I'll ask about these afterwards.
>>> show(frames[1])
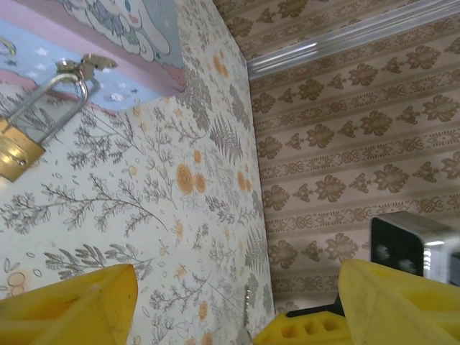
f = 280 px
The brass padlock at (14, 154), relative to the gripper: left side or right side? left
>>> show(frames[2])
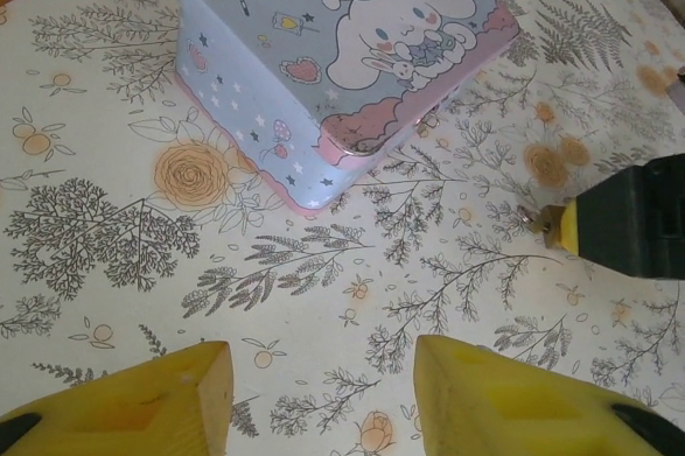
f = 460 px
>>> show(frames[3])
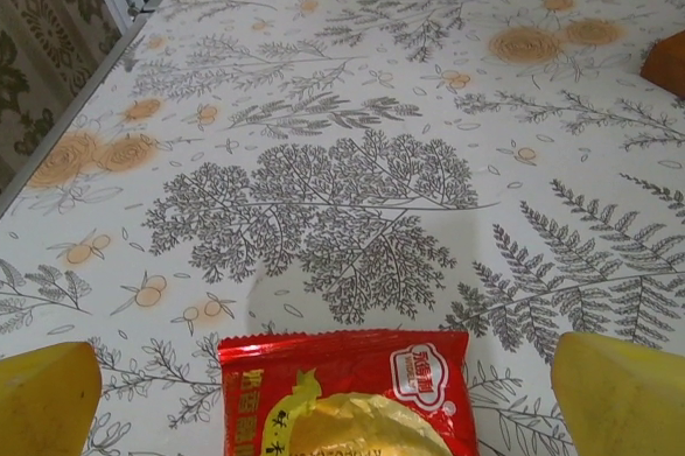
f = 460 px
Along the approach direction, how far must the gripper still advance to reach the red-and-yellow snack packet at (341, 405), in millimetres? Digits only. 25
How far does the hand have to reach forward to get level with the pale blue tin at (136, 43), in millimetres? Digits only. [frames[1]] 140
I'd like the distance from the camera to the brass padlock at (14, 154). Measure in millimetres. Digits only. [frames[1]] 157
